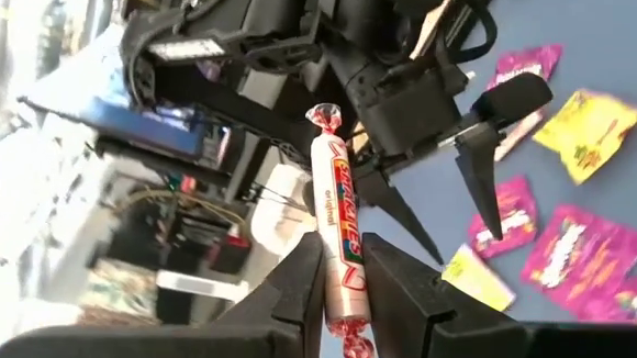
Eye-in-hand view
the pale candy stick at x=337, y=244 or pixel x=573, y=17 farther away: pixel x=573, y=17
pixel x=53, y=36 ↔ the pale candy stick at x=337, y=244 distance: 4.70 meters
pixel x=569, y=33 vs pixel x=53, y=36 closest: pixel x=569, y=33
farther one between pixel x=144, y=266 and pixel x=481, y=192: pixel x=144, y=266
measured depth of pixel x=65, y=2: 3.58 meters
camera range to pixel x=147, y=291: 4.06 meters
